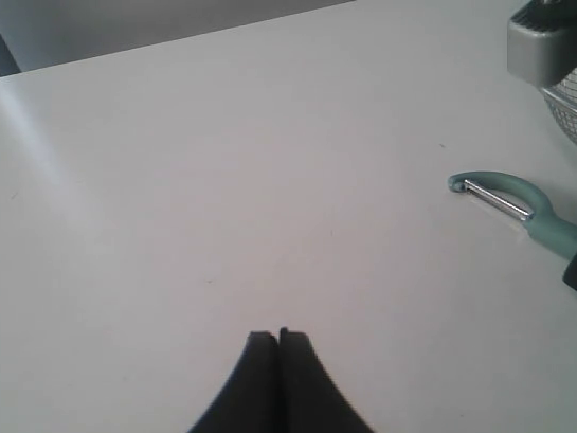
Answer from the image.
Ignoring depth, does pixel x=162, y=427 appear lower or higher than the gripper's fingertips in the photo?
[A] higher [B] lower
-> B
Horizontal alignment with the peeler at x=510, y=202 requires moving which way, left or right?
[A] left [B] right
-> B
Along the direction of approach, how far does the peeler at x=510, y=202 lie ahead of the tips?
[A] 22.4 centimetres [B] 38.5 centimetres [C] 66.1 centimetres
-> A
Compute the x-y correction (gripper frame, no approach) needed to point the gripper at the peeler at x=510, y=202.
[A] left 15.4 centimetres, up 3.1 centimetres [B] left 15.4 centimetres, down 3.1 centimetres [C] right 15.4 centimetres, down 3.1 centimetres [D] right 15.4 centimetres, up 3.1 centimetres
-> C
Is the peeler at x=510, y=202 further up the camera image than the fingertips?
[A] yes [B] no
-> A
